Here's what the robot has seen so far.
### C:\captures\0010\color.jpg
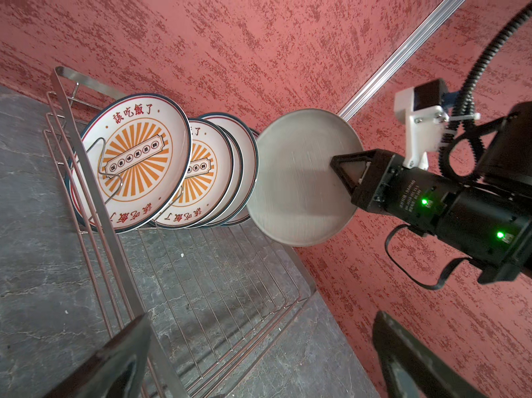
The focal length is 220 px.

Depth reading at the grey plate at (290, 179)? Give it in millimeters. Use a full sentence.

In this image, the depth of the grey plate at (290, 179) is roughly 370mm.

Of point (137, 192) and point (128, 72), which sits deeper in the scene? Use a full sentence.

Of the pair point (137, 192) and point (128, 72), the one farther out is point (128, 72).

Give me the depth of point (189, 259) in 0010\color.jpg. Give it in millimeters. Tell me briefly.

Along the camera's viewing axis, point (189, 259) in 0010\color.jpg is 387mm out.

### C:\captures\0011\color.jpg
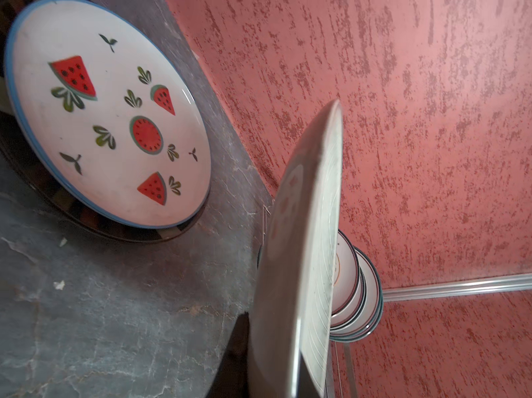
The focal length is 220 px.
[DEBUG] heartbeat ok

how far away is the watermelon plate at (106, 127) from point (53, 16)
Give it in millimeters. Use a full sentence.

The real-world distance between point (53, 16) and the watermelon plate at (106, 127) is approximately 81mm.

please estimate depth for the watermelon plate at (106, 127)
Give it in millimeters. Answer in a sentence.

The distance between the camera and the watermelon plate at (106, 127) comes out to 201mm.

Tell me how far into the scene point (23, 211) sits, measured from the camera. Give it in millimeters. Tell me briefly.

Point (23, 211) lies at roughly 151mm from the camera.

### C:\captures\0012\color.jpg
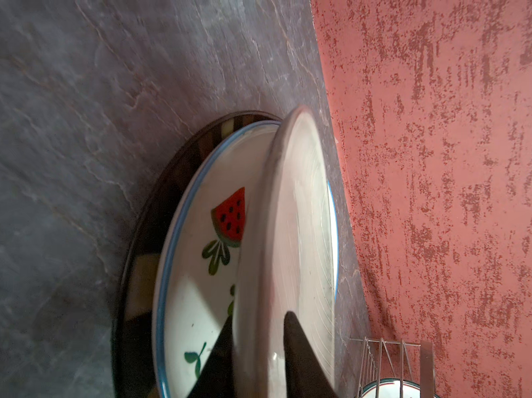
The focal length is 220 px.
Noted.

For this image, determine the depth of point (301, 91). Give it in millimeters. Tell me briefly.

In this image, the depth of point (301, 91) is roughly 270mm.

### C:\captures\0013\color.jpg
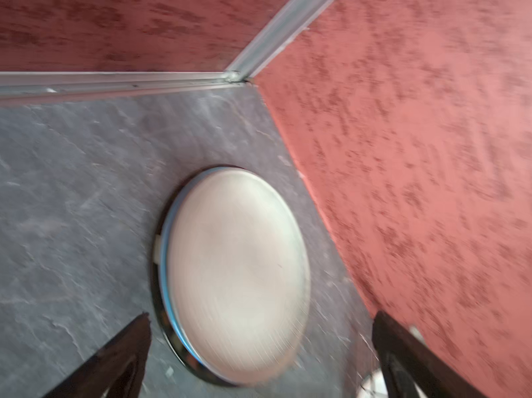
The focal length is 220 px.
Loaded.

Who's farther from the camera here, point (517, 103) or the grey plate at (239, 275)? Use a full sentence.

When point (517, 103) and the grey plate at (239, 275) are compared by camera distance, the farther is point (517, 103).

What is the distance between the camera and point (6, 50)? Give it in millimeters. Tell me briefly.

The camera sees point (6, 50) at a depth of 186mm.

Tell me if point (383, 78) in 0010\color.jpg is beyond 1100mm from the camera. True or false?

False.

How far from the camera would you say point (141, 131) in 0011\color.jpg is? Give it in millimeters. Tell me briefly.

Measured from the camera, point (141, 131) in 0011\color.jpg is 236mm away.

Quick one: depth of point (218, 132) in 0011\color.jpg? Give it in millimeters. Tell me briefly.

Point (218, 132) in 0011\color.jpg appears at a camera distance of 430mm.

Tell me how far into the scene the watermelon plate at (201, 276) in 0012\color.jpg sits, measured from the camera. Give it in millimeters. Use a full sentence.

The z-distance from the camera to the watermelon plate at (201, 276) in 0012\color.jpg is 119mm.

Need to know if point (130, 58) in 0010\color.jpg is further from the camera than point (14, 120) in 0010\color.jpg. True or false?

True.

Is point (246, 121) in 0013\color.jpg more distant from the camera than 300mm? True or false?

True.

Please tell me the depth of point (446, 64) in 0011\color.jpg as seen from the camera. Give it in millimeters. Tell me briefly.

In camera coordinates, point (446, 64) in 0011\color.jpg has a depth of 398mm.

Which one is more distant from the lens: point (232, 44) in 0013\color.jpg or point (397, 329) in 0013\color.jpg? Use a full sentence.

Depth comparison of point (232, 44) in 0013\color.jpg and point (397, 329) in 0013\color.jpg: the farther is point (232, 44) in 0013\color.jpg.

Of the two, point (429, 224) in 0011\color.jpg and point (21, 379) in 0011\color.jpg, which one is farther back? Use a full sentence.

Of the two, point (429, 224) in 0011\color.jpg and point (21, 379) in 0011\color.jpg, the farther is point (429, 224) in 0011\color.jpg.

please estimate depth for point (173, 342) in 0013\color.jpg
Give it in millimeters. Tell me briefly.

From the lens, point (173, 342) in 0013\color.jpg is about 179mm away.

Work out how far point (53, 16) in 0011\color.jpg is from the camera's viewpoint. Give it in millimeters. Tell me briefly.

The camera is separated from point (53, 16) in 0011\color.jpg by 170mm.

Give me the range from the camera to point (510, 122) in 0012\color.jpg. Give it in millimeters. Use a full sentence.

Judging by eye, point (510, 122) in 0012\color.jpg is 272mm from the camera.

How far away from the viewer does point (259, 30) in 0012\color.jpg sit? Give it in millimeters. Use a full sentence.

Judging by eye, point (259, 30) in 0012\color.jpg is 203mm from the camera.

